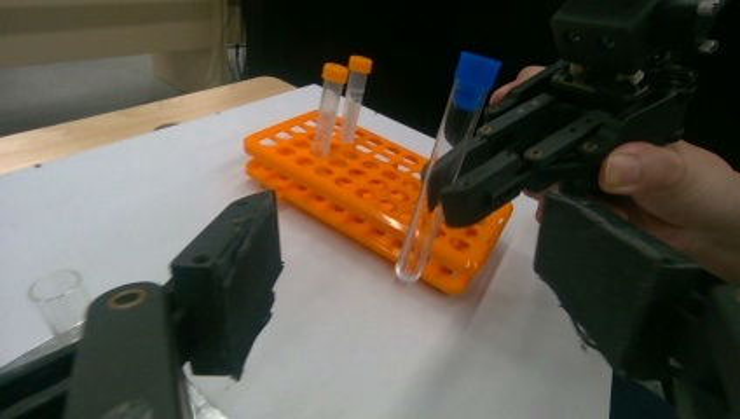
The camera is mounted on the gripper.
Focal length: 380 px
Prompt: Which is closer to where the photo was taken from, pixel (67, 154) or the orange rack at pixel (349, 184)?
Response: Looks like the orange rack at pixel (349, 184).

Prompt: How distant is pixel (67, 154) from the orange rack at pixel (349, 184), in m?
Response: Somewhere around 0.305 metres.

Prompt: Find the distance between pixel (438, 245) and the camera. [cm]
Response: Maybe 29.1 centimetres.

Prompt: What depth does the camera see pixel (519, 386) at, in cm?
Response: Looks like 26.2 centimetres.

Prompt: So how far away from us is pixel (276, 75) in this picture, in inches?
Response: 56.4 inches or so.

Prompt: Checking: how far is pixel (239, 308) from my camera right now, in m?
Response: Around 0.076 metres.

